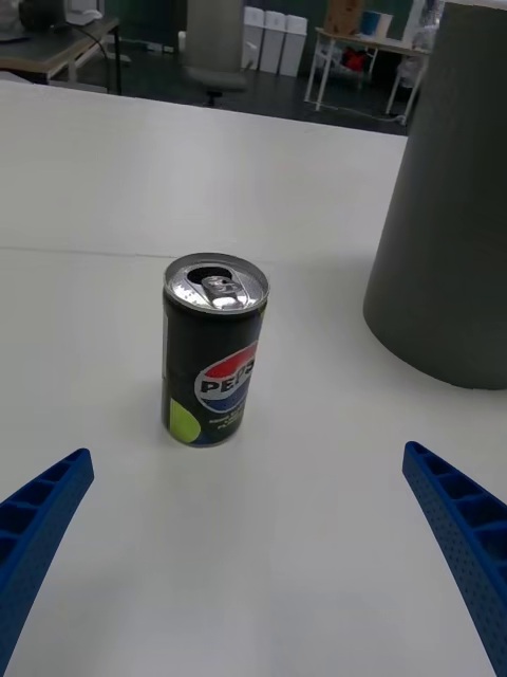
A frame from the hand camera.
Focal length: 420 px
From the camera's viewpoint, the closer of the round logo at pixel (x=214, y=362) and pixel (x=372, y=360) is the round logo at pixel (x=214, y=362).
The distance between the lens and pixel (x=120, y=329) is 0.324 m.
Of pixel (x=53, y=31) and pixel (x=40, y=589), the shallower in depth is pixel (x=40, y=589).
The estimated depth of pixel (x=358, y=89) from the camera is 5.369 m.
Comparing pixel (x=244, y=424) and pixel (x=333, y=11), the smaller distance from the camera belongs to pixel (x=244, y=424).
